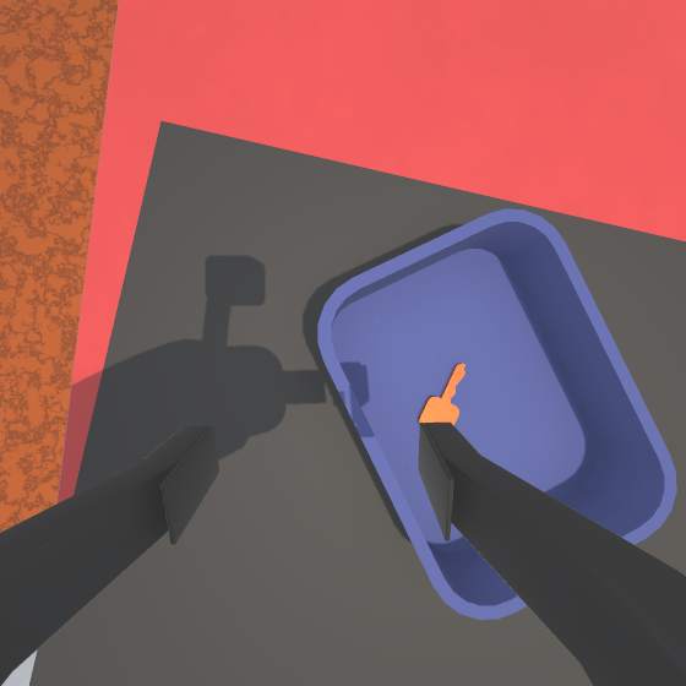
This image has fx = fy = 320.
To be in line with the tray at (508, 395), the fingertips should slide 12.1 cm right.
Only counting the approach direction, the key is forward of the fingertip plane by 9.0 cm.
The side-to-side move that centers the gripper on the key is 7.5 cm right.
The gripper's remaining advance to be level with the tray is 9.7 cm.
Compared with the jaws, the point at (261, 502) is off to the left.
